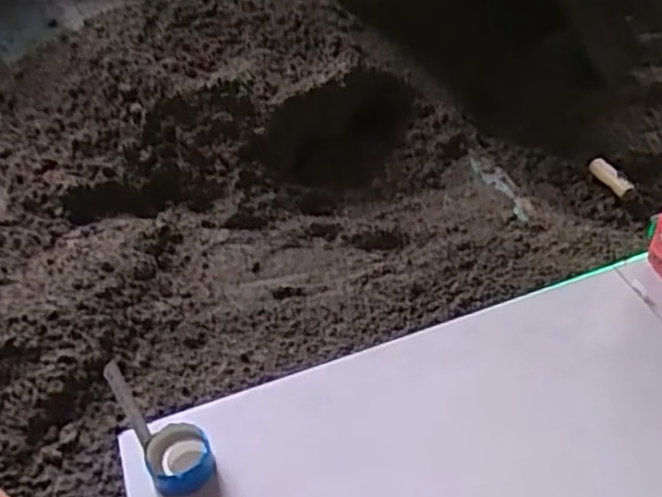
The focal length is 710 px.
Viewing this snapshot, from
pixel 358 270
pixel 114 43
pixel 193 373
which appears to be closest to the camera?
pixel 193 373

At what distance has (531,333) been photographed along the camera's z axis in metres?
0.973

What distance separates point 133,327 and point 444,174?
25.21 inches

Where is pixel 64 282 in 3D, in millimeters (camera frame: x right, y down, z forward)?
(-392, 49, 1068)

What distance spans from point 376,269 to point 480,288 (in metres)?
0.176

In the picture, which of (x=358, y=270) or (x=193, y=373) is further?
(x=358, y=270)

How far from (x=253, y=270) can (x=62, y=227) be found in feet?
1.156

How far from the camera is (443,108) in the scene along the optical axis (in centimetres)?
140.4

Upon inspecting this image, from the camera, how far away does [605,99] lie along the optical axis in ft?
5.103

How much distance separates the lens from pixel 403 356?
963 millimetres

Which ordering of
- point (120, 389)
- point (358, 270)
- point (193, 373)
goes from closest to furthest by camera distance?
point (120, 389), point (193, 373), point (358, 270)

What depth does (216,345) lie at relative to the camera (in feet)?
3.337

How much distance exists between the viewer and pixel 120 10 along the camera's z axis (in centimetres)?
148.4

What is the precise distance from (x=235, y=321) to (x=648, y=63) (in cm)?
117.8

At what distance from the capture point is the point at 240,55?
57.22 inches

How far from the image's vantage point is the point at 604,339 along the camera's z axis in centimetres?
96.4

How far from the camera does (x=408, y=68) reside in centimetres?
141.1

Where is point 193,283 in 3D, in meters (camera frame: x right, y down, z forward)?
(-0.216, 0.054, 1.133)

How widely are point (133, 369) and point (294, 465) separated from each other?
0.270 m

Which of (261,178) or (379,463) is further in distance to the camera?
(261,178)

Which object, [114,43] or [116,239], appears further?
[114,43]

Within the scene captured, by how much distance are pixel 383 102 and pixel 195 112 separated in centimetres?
36.0

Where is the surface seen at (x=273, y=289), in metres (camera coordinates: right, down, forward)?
(-0.093, 0.067, 1.163)
